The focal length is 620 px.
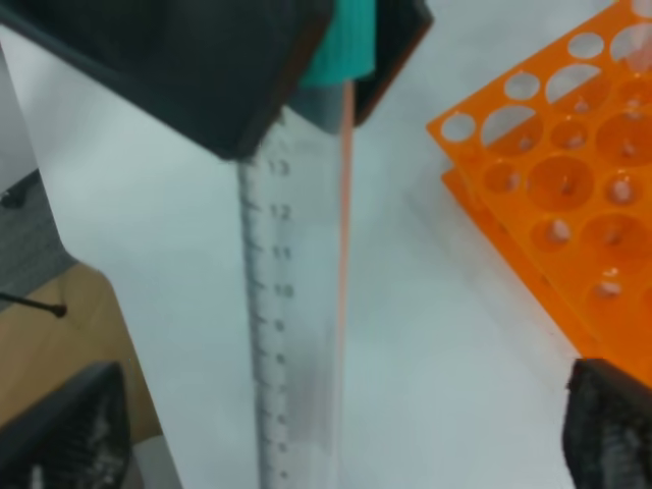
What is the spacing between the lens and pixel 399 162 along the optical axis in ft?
1.23

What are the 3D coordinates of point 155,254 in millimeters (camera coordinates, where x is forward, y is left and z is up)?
(401, 111, -5)

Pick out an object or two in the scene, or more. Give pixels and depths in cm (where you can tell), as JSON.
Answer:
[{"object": "rack", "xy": [571, 182], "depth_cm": 28.9}, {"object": "graduated tube", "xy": [295, 305]}]

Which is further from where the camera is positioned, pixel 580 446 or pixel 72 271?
pixel 72 271

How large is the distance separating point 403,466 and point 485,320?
84mm

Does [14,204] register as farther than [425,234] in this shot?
Yes

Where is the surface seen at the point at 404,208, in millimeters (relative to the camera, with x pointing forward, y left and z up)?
(362, -45, 22)

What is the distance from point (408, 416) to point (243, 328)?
10.8cm

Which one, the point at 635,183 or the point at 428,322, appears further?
the point at 428,322

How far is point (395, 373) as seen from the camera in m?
0.33

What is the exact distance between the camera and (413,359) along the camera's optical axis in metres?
0.33

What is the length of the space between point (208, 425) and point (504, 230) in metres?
0.19

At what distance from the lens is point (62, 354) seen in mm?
1181

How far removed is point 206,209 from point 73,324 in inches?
35.75

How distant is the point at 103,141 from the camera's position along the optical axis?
452mm

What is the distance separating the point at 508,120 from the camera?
1.153ft

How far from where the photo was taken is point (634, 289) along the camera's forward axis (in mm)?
265

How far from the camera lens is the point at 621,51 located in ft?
1.01
